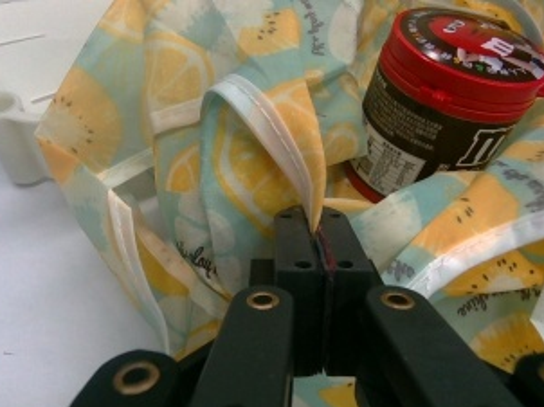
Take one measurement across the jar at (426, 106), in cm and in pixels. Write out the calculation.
Real size ≈ 5.7 cm
Endpoints: (370, 86), (505, 135)
Apparent size = √((505 − 370)² + (135 − 86)²) = 144 px
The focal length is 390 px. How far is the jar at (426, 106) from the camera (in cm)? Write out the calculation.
Depth = focal length × real size / apparent size = 390 × 5.7 / 144 = 15.4 cm
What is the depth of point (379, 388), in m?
0.070
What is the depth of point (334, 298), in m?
0.079
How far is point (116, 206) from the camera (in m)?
0.101
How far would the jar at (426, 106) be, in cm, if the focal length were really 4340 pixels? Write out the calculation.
Depth = focal length × real size / apparent size = 4340 × 5.7 / 144 = 171.8 cm
